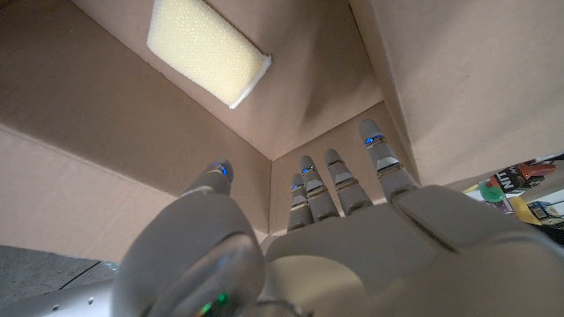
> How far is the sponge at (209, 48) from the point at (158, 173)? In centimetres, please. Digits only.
13.0
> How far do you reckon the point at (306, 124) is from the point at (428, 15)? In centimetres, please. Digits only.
21.9
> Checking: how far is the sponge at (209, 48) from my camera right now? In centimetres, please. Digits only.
20.5
